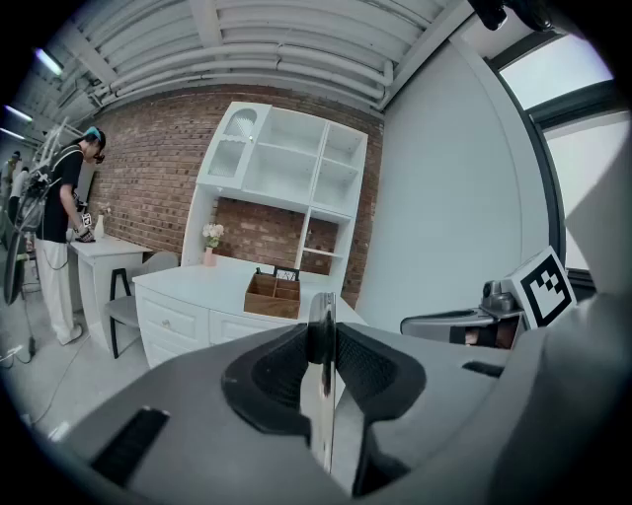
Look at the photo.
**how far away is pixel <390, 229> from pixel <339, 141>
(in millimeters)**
794

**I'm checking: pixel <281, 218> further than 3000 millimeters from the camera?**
No.

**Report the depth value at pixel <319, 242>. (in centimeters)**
118.6

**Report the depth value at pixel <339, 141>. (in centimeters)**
100.9

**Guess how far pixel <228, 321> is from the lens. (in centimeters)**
45.5

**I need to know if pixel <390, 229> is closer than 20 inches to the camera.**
No.

